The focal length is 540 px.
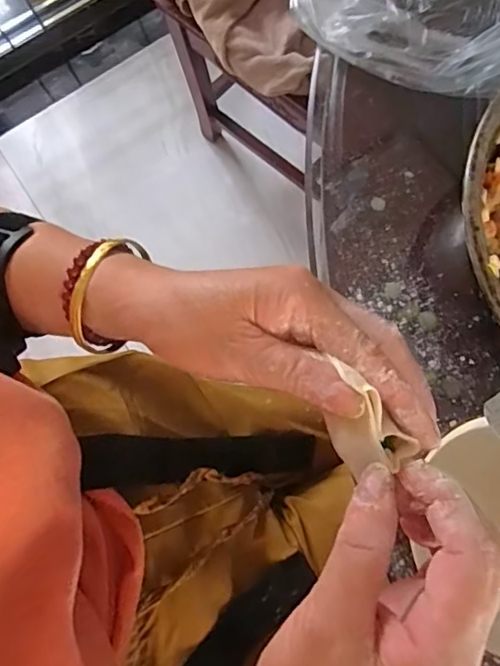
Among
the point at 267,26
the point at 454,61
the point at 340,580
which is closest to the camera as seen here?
the point at 340,580

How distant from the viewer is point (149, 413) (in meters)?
0.42

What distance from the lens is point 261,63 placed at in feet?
2.33

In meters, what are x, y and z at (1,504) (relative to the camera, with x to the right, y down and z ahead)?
(-0.088, 0.059, 0.207)

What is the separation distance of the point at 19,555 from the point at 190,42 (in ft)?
2.90

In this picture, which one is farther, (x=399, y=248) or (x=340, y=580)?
(x=399, y=248)

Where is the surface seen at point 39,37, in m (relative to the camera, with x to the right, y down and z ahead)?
(-0.513, -0.722, 1.271)

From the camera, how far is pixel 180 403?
1.475ft

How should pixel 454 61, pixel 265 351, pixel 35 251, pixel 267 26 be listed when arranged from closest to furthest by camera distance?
pixel 265 351
pixel 35 251
pixel 454 61
pixel 267 26

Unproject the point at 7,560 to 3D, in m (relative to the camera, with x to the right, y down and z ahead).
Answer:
(-0.084, 0.078, 0.207)

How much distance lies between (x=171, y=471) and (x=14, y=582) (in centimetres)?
17.9

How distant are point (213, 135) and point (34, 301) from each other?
39.57 inches

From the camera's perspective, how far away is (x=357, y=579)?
19.3 centimetres

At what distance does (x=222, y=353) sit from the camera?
221 mm

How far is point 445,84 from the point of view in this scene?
0.36 metres

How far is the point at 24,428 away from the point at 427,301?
241 millimetres

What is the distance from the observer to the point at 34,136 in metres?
1.32

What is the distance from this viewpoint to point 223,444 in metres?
0.45

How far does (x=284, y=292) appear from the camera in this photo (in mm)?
215

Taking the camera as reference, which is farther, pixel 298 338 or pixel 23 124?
pixel 23 124

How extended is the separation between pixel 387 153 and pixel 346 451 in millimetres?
234

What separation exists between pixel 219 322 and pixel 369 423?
0.07 m

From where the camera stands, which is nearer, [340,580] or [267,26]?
[340,580]
